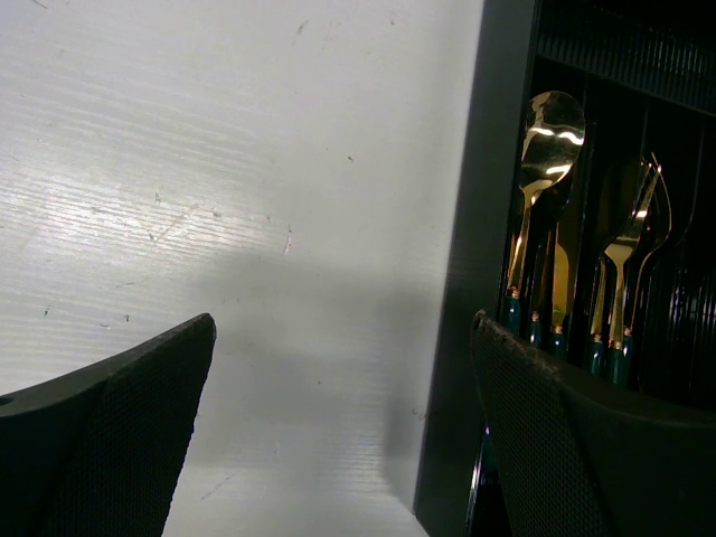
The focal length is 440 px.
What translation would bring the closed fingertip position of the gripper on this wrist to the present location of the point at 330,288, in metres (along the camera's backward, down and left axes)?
(-0.075, -0.009, 0.008)

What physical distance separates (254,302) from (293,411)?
0.06 m

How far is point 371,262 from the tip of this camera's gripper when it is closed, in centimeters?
8.6

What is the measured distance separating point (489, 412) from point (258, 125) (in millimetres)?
167

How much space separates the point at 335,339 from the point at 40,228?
0.14 metres

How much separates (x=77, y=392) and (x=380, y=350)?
16.5cm

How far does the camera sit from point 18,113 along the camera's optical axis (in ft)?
0.61

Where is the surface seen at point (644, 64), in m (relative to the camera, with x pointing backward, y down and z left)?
(-0.278, -0.134, -0.184)

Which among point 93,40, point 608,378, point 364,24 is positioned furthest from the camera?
point 608,378

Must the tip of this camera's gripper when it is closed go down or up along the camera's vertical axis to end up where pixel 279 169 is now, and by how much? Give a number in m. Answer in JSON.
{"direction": "up", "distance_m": 0.068}

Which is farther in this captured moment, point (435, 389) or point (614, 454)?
point (435, 389)

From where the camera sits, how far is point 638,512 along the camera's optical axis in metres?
0.06

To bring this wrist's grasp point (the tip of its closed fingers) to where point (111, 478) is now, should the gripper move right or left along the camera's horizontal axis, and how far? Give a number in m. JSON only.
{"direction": "left", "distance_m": 0.043}

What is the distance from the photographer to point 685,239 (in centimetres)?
28.1

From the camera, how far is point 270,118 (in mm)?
216

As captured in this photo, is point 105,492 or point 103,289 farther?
point 103,289

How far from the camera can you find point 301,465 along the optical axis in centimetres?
22.1

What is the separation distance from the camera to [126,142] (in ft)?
0.65

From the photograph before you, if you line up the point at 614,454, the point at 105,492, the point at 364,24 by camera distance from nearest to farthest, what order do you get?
the point at 614,454, the point at 105,492, the point at 364,24

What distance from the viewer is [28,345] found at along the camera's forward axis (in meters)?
0.19

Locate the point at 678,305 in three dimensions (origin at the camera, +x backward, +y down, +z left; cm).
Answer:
(-28.3, 2.2, -20.8)

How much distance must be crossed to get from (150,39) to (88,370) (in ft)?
0.56

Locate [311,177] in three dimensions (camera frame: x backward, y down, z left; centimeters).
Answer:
(-22.2, -4.8, 2.3)

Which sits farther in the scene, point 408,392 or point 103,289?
point 408,392

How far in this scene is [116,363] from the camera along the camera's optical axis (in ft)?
0.33

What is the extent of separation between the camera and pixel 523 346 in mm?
111

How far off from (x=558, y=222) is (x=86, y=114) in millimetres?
247
